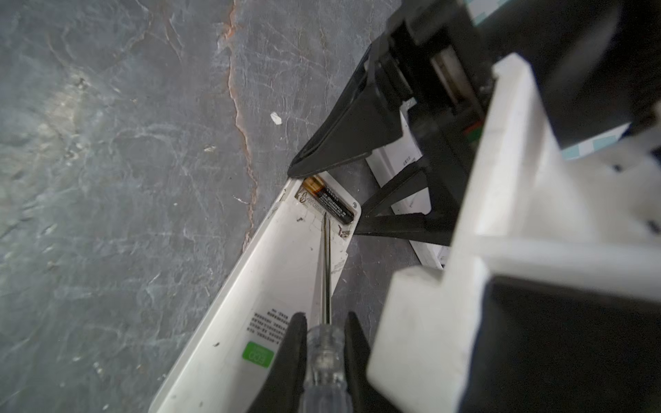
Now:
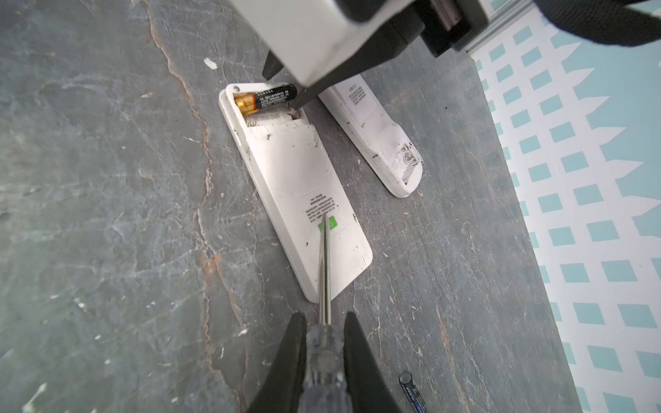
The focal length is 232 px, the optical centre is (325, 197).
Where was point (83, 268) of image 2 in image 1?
[109, 330]
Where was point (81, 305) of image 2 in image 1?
[98, 370]
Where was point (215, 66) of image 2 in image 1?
[280, 121]
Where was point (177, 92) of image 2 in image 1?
[238, 148]
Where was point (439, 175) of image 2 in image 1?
hidden
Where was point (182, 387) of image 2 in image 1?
out of view
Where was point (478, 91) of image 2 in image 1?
hidden
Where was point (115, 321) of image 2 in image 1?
[125, 391]
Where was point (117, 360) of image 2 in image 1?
out of view
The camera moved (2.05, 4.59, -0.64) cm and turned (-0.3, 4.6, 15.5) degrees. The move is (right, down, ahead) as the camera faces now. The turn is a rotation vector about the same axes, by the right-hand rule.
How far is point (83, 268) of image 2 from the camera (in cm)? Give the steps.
Same point in image 1: (109, 330)
Lens distortion: small, but non-square pixels can throw off triangulation
Depth ≈ 9.4 cm
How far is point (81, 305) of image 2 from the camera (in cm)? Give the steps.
Same point in image 1: (98, 370)
Lens distortion: small, but non-square pixels can throw off triangulation
Depth ≈ 9.1 cm
